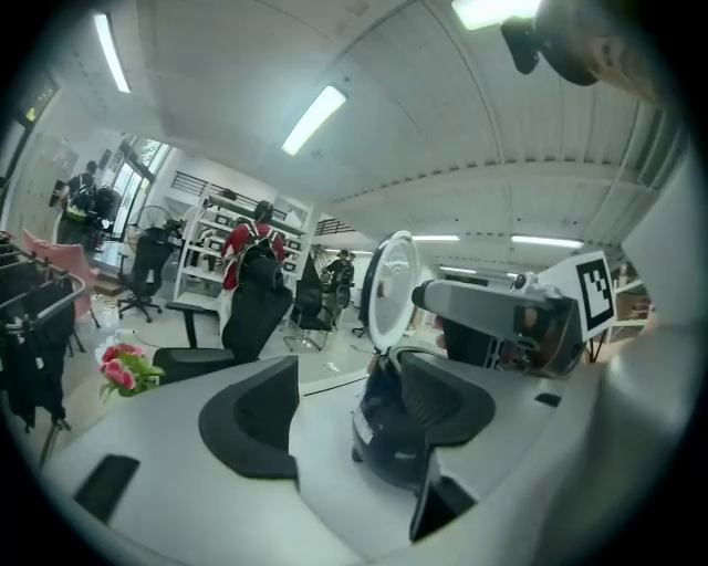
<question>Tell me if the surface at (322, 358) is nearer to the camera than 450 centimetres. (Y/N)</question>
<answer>Y</answer>
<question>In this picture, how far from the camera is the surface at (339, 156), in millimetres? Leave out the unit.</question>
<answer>2183</answer>
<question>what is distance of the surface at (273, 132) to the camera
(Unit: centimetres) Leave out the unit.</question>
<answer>173.2</answer>
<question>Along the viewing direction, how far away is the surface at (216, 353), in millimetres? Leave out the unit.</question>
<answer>507</answer>
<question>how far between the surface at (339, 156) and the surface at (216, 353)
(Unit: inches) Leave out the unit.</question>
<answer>107.2</answer>
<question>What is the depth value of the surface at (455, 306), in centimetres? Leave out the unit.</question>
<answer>10.5</answer>
